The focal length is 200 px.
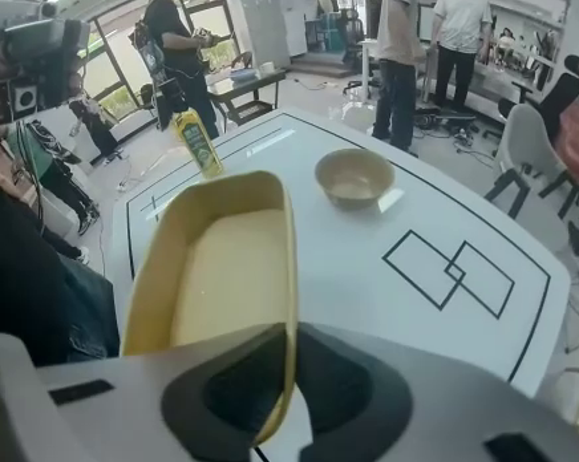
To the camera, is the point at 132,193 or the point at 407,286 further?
the point at 132,193

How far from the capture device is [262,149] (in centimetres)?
44.8

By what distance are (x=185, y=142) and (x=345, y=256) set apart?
348mm

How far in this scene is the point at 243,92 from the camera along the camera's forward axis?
1.376 meters

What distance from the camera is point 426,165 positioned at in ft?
1.081

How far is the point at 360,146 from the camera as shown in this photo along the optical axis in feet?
1.288

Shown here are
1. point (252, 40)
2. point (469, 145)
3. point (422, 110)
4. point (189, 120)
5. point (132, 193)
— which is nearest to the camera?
point (189, 120)

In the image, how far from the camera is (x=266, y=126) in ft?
1.684

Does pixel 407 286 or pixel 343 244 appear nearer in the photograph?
pixel 407 286

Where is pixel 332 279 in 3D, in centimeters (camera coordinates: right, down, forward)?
(5.4, 6.2, 24.7)

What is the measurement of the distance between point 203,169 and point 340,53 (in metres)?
5.098

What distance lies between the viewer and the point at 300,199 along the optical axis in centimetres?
33.4

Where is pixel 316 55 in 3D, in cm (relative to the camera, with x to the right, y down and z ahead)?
(62.6, -404.6, 368.6)

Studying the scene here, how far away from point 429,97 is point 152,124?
16.337ft

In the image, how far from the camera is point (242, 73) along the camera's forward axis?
144.1cm

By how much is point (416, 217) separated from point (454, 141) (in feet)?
6.720

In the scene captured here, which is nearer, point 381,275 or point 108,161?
point 381,275

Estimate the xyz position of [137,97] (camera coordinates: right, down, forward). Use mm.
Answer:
(-3191, -2771, 3111)

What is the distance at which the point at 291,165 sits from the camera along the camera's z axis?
1.288 feet

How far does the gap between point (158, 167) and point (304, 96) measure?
2.303 m

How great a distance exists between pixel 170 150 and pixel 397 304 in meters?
3.129

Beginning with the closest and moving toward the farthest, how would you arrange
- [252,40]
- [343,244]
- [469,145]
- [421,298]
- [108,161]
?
1. [421,298]
2. [343,244]
3. [469,145]
4. [108,161]
5. [252,40]

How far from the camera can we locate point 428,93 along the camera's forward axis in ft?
6.612
